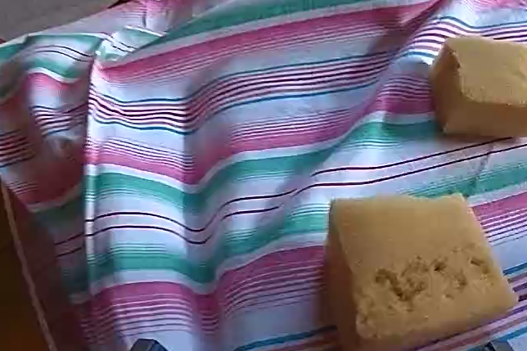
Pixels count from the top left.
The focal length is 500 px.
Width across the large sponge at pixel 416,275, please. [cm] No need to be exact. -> 7 cm.
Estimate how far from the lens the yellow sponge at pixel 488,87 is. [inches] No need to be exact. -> 10 in.
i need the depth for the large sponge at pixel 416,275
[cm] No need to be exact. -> 19 cm.
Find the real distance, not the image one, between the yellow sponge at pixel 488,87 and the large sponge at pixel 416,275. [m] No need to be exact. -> 0.12 m.
